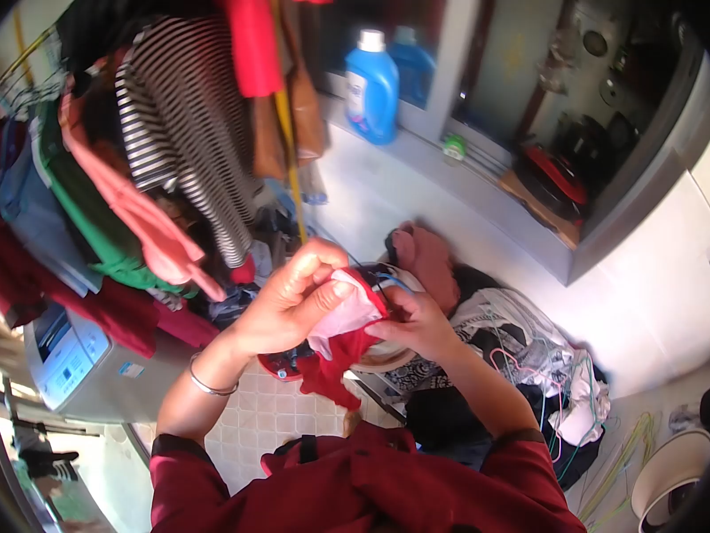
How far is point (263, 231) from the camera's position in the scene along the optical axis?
1321 millimetres

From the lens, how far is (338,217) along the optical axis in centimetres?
107.5

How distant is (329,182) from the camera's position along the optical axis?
0.956 metres

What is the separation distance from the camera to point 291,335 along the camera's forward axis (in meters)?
0.205

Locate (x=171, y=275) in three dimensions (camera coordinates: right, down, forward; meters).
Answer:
(-0.345, 0.019, 0.430)

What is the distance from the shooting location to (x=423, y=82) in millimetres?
638

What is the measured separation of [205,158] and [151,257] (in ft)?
0.683

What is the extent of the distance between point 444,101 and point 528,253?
42.2 centimetres

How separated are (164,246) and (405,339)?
395mm

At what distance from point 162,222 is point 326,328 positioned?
0.319 m

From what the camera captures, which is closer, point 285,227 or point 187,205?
point 187,205

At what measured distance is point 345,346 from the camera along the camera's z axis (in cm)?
29.5

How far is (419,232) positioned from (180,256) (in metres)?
0.553

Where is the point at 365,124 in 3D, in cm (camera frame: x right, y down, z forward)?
(3.0, -37.2, 64.7)

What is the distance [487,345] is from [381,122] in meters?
0.592

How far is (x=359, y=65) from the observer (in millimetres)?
524

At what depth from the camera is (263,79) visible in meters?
0.416

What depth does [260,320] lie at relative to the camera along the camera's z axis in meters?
0.204

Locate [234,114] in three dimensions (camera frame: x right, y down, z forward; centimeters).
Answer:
(-27.7, -35.0, 51.5)
